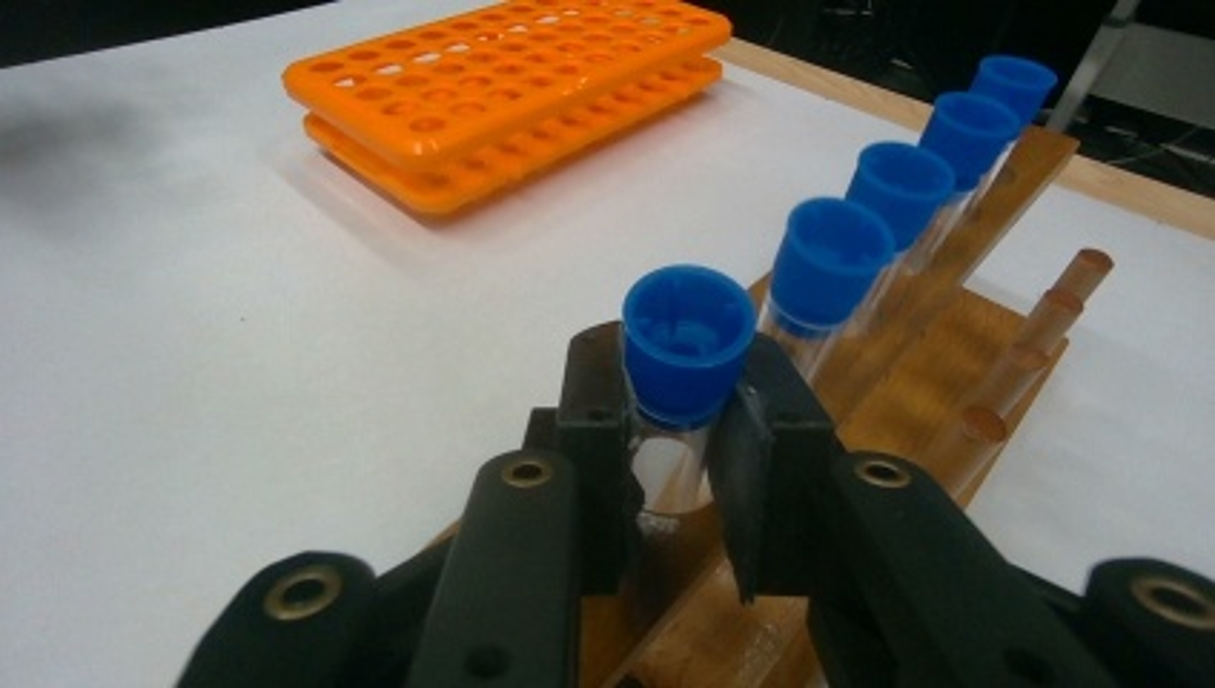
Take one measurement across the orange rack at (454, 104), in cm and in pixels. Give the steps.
Real size ≈ 24.5 cm
Opposite edges: (327, 149), (729, 34)
Size in pixels = √((729 − 327)² + (149 − 34)²) = 418 px
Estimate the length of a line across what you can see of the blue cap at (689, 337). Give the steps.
Real size ≈ 2.1 cm
Opposite edges: (689, 268), (689, 425)
Size in pixels = 425 − 268 = 157 px
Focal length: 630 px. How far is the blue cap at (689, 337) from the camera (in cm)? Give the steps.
Distance from the camera = focal length × real size / size in pixels = 630 × 2.1 / 157 = 8.4 cm
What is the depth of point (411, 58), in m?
0.336
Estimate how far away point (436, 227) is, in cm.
30.5
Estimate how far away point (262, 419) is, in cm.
22.0
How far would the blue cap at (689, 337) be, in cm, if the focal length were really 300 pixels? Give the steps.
Distance from the camera = focal length × real size / size in pixels = 300 × 2.1 / 157 = 4.0 cm
